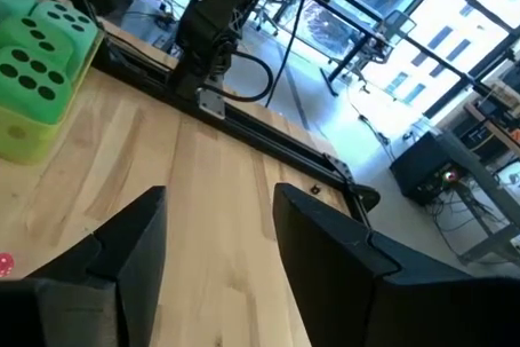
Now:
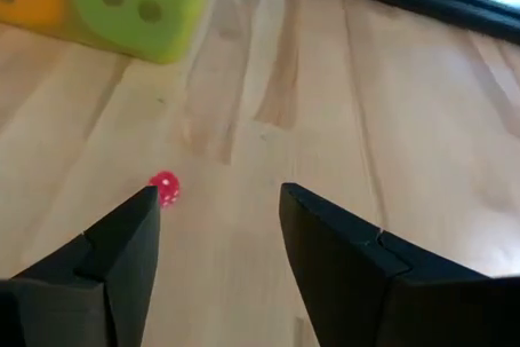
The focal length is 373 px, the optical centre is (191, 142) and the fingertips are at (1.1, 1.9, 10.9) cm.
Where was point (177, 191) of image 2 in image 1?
[10, 267]
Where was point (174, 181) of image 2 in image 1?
[9, 260]
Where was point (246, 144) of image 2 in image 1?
[72, 233]
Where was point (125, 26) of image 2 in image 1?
out of view
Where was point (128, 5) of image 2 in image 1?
[0, 126]
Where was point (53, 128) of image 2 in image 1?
out of view
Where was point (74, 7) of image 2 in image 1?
out of view
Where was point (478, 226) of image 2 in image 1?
[218, 300]
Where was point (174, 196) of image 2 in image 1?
[8, 270]
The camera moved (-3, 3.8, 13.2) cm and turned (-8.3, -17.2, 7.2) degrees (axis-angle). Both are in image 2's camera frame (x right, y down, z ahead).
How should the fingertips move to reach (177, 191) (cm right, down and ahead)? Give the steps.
Match in image 1: (10, 267)
Lens distortion: small
With the camera's turn undone = (10, 267) rotated by (8.3, 17.2, -7.2) degrees = (149, 214)
Shift in x = 149 - 177 = -28 px
Pixels from centre = 149 - 191 = -42 px
Depth = (focal length * move right - pixels from centre * move ahead) / shift = (373 * (-3) - (-42) * 13.2) / (-28) = (-1119 - (-554.4)) / (-28) = -564.6 / (-28) = 20.2 cm
Right of the camera = (x - centre x) * depth / focal length = (177 - 191) * 20.2 / 373 = -0.8 cm
Down from the camera = (y - centre y) * depth / focal length = (191 - 142) * 20.2 / 373 = 2.7 cm
From the fingertips = (right, down, depth) - fingertips = (-0.8, 2.7, 20.2) - (1.1, 1.9, 10.9) = (-1.9, 0.8, 9.3) cm
Would the fingertips close on that exact spot? no
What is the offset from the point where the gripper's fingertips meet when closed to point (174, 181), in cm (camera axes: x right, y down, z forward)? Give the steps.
Match in image 1: (9, 260)
Lens distortion: small
With the camera's turn undone = (9, 260) rotated by (8.3, 17.2, -7.2) degrees = (148, 208)
Shift in y = 208 - 181 = 27 px
Pixels from centre = 208 - 142 = 66 px
Depth = (focal length * move down - pixels from centre * move ahead) / shift = (373 * 3.8 - 66 * 13.2) / 27 = (1417.4 - 871.2) / 27 = 546.2 / 27 = 20.2 cm
Right of the camera = (x - centre x) * depth / focal length = (174 - 191) * 20.2 / 373 = -0.9 cm
Down from the camera = (y - centre y) * depth / focal length = (181 - 142) * 20.2 / 373 = 2.1 cm
From the fingertips = (right, down, depth) - fingertips = (-0.9, 2.1, 20.2) - (1.1, 1.9, 10.9) = (-2.0, 0.2, 9.3) cm
Would the fingertips close on that exact spot? no
